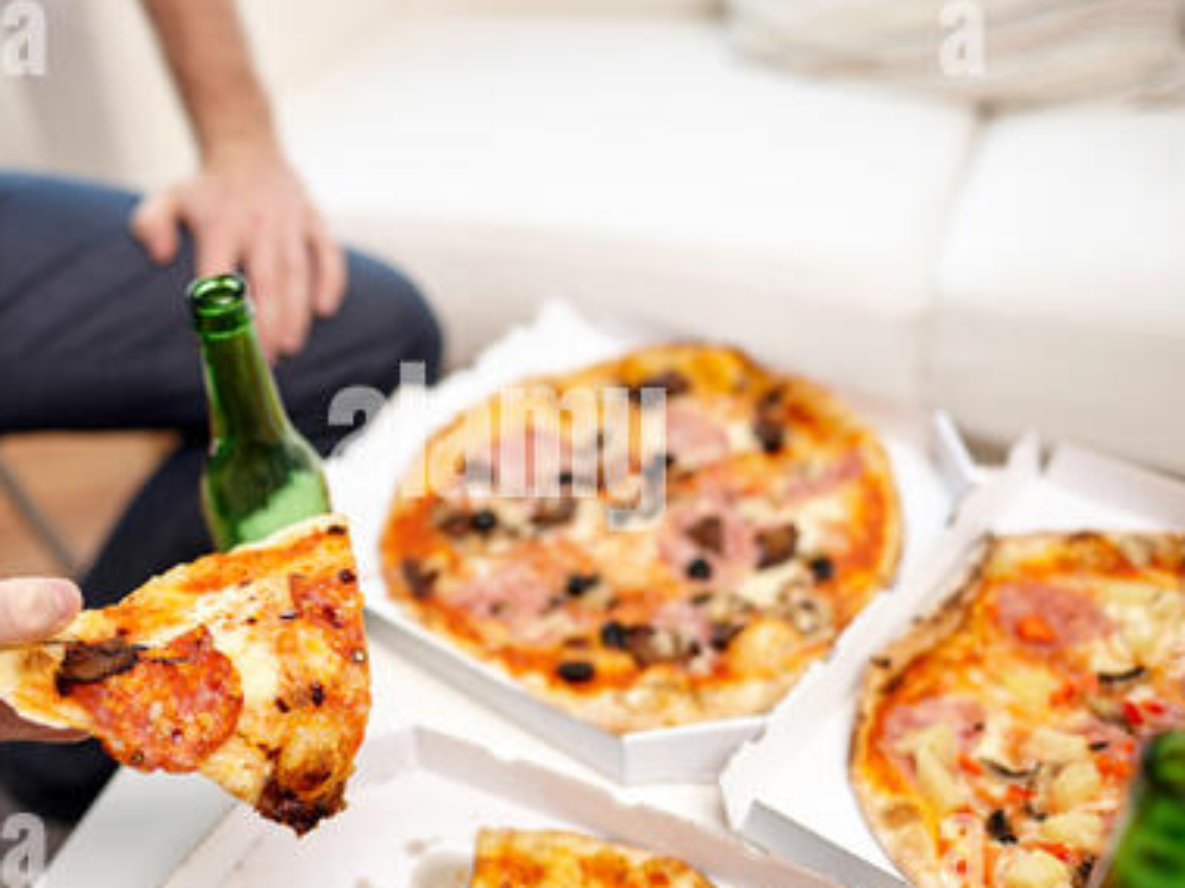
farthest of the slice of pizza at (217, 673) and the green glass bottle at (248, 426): the green glass bottle
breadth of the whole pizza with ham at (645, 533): 30cm
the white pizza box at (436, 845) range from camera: 91cm
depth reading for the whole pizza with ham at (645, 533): 109cm
